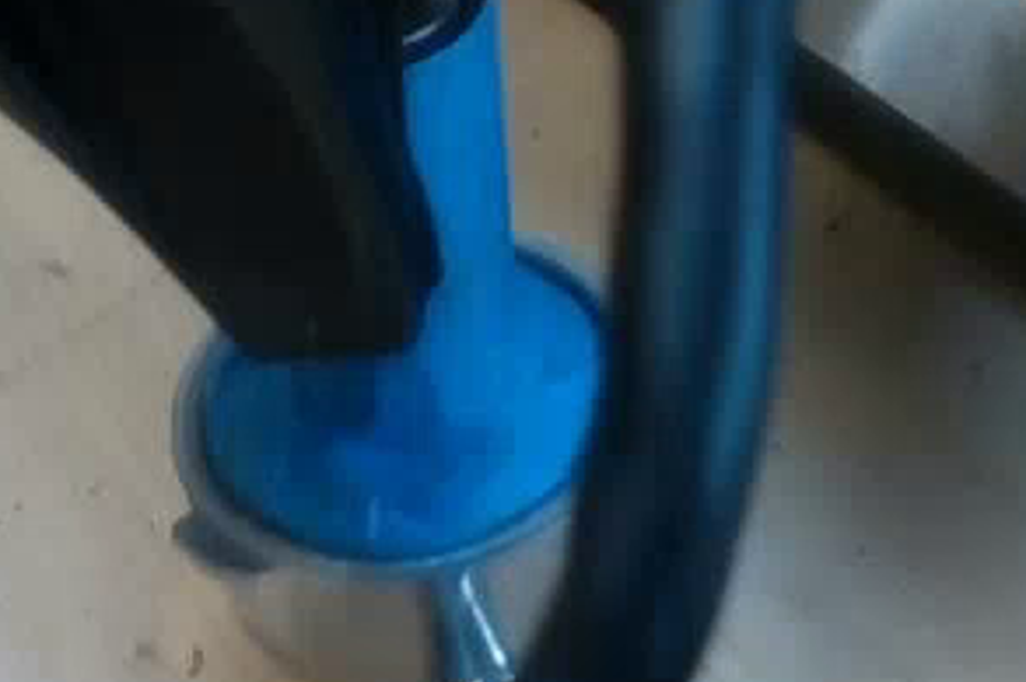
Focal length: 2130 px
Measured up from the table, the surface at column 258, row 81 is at 11.2cm.
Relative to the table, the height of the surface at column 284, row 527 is 5.2cm.
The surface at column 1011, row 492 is 0.0cm above the table.
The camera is 23.8cm above the table.
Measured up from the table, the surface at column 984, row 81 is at 3.6cm.
